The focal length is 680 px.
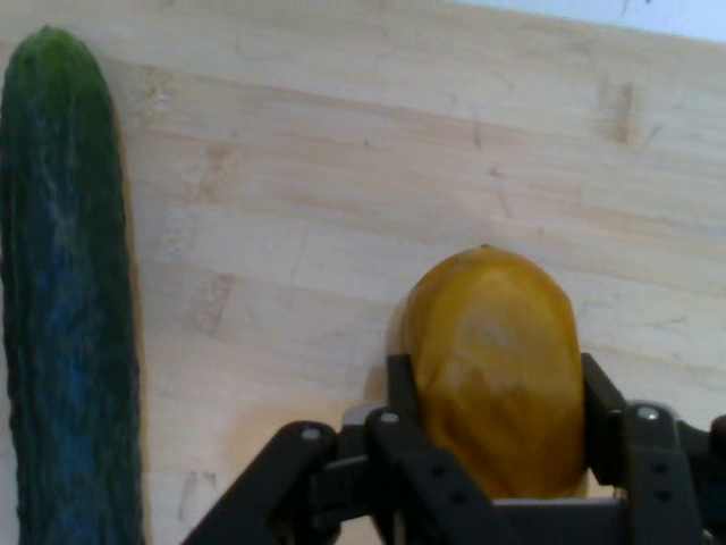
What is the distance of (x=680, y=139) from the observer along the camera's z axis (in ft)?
0.864

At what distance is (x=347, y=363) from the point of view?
0.253 metres

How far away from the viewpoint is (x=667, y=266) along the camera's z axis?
25.4cm

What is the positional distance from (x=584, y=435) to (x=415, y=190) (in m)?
0.131

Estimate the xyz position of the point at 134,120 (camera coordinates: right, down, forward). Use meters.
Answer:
(-0.093, -0.061, 0.280)

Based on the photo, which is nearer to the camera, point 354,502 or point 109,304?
point 354,502

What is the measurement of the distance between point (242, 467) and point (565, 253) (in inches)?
5.59

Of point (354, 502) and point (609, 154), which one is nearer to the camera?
point (354, 502)

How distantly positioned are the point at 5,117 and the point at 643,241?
9.30 inches

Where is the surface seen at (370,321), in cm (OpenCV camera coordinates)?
(0.2, 1.9, 25.6)

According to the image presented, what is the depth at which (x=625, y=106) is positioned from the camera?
0.878ft

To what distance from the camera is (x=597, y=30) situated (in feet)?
0.901

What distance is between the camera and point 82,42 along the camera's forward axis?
26.8 cm

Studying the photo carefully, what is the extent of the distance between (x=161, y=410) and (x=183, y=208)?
0.078 metres

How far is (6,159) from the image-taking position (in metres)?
0.243

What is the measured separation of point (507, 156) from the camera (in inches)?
10.49

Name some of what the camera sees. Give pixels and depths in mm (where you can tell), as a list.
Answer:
- mango (497, 369)
- board (340, 170): 270 mm
